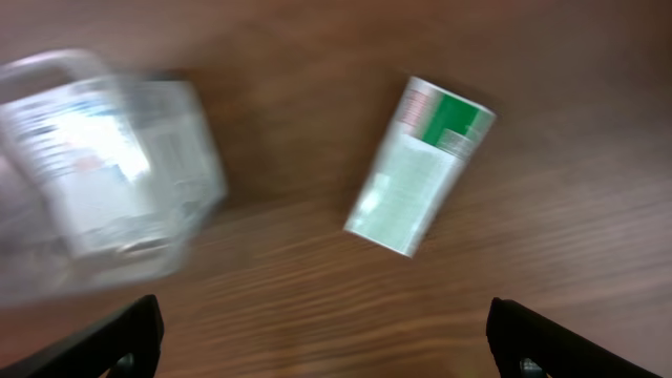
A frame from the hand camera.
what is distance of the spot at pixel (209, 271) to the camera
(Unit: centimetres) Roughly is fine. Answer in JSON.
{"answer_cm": 32}
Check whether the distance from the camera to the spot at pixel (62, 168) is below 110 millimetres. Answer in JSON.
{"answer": false}
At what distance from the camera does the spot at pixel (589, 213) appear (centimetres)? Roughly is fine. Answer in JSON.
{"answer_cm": 26}
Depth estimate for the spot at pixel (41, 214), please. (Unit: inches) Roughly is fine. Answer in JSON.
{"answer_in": 13}
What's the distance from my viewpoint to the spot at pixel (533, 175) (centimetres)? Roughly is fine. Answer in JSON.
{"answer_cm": 25}
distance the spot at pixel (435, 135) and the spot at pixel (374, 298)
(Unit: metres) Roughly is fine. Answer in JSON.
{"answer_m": 0.16}
